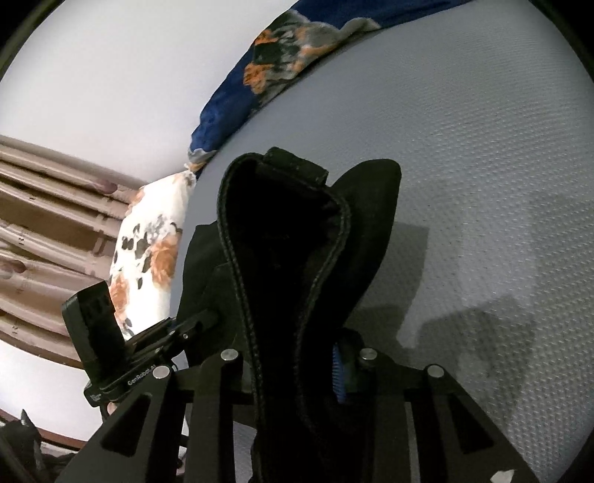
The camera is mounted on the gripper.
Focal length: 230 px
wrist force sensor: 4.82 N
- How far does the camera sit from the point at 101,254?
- 779 millimeters
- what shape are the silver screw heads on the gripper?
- They're round.
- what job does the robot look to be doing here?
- handling or folding clothing
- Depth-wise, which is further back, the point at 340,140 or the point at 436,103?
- The point at 340,140
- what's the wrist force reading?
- 4.82 N
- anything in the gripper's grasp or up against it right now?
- Yes, a piece of black fabric with stitched edges is between the jaws.
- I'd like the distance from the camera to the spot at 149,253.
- 628 millimeters
